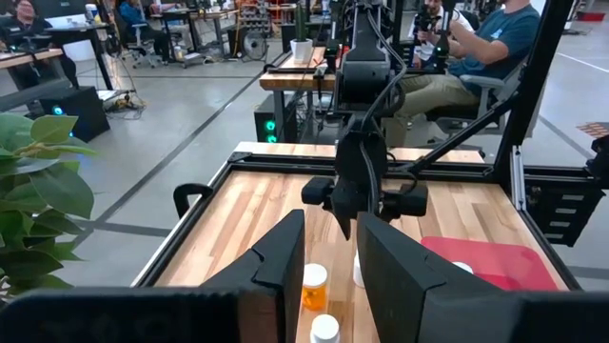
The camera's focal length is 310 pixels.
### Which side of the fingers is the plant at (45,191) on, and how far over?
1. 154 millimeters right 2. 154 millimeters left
2

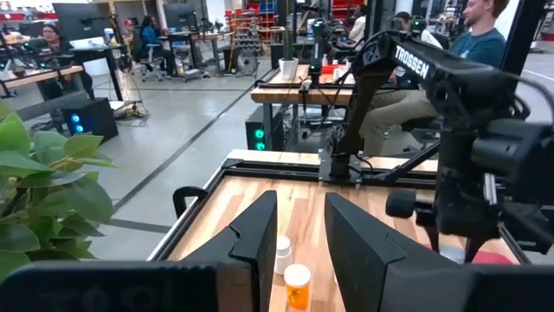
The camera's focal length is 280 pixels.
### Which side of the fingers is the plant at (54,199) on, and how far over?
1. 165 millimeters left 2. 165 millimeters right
1

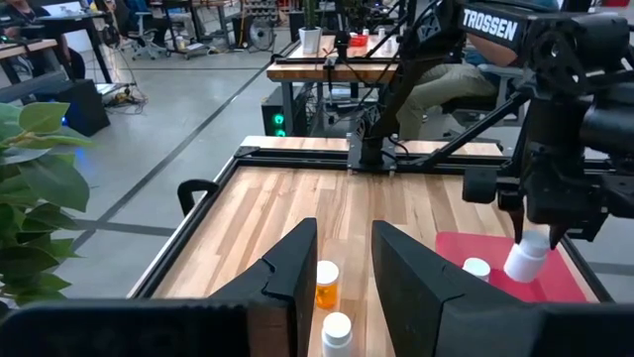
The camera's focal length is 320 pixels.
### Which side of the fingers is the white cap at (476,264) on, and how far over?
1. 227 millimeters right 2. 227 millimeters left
1

